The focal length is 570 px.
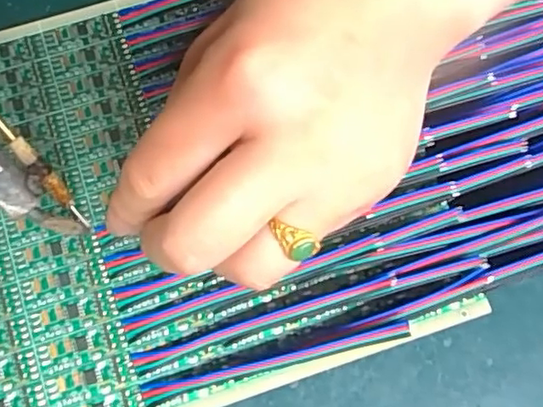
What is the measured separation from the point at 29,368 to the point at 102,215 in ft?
0.198

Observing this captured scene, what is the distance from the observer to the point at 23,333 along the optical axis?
0.202m

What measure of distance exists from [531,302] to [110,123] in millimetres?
179

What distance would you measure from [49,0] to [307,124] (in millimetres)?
159

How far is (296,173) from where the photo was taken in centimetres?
15.2

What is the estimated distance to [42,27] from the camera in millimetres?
226

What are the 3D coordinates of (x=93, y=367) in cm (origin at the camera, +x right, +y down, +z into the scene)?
(-6.5, 5.9, 20.2)

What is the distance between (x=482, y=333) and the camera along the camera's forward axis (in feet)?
0.747

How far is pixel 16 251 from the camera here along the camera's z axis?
8.15 inches

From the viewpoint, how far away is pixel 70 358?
202 mm

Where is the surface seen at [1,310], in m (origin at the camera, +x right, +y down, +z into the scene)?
(-0.100, 0.039, 0.202)

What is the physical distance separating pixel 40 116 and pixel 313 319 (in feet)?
0.433

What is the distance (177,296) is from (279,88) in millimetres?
99

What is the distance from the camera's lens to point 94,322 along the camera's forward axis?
205mm

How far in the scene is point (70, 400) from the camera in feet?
0.653

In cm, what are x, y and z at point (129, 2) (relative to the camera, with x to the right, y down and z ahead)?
(-6.0, -8.4, 23.1)

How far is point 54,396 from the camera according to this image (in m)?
0.199
